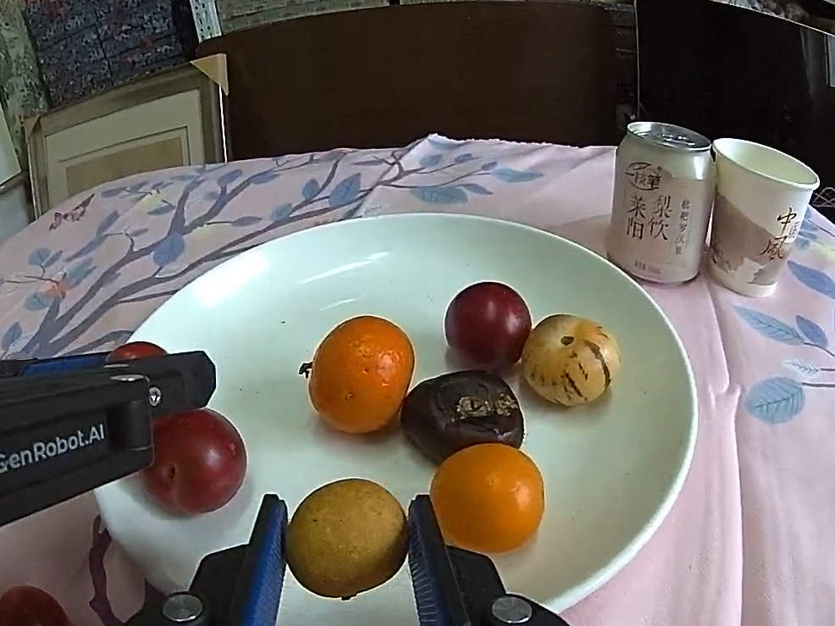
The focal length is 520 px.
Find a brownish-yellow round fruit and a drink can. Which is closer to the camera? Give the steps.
Brownish-yellow round fruit: at (343, 541), depth ≈ 10.6 cm
Drink can: at (663, 178), depth ≈ 23.4 cm
Compare the depths: 10.6 < 23.4
Closer to the camera: brownish-yellow round fruit
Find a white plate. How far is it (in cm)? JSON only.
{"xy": [611, 461], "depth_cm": 18.1}
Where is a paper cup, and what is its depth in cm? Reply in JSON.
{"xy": [766, 190], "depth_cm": 20.3}
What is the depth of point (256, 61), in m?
0.97
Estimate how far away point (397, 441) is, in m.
0.21
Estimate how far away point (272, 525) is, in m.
0.11
